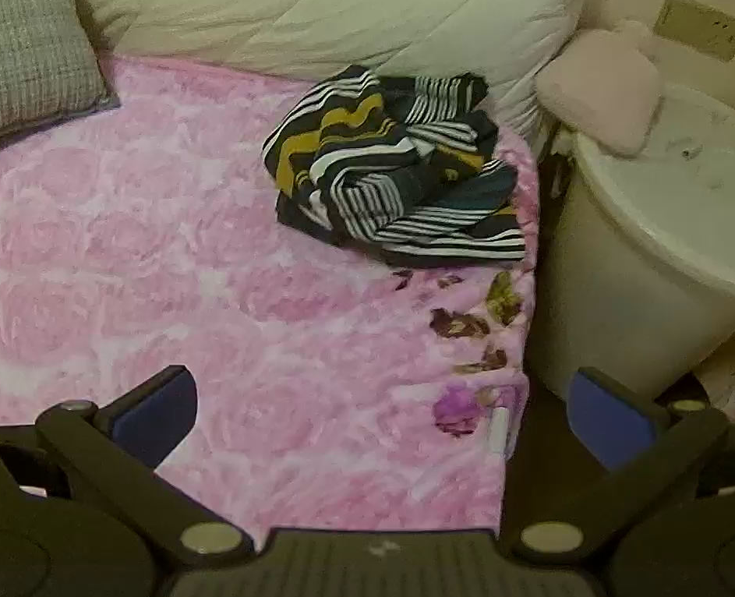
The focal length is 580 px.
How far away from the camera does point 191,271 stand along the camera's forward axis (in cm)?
58.0

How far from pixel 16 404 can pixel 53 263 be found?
16.8cm

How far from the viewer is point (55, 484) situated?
8.5 cm

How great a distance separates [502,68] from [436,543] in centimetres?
62.1

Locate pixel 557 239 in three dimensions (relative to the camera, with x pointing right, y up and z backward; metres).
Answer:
(0.240, 0.072, -0.706)

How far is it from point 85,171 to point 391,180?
16.81 inches

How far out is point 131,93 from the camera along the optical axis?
0.728 meters

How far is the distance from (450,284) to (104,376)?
1.098ft

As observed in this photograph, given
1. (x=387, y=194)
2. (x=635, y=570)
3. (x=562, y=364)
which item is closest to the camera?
(x=635, y=570)

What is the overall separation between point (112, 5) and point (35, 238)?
1.184ft

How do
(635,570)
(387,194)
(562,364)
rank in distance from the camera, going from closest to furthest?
(635,570) → (387,194) → (562,364)

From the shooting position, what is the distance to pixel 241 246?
1.935 ft

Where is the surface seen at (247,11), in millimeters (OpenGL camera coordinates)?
(-155, 359, -660)

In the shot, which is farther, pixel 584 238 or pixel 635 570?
pixel 584 238

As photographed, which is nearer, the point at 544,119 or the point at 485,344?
the point at 485,344

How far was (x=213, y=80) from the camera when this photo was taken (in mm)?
729

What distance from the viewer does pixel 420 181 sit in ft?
1.415

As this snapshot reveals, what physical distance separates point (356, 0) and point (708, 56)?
1.632ft

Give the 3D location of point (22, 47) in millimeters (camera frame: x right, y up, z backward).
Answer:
(-468, 323, -628)

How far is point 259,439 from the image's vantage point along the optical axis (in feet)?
1.574

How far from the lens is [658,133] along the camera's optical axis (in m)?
0.629

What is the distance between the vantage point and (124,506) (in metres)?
0.071

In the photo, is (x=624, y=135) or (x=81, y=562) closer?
(x=81, y=562)
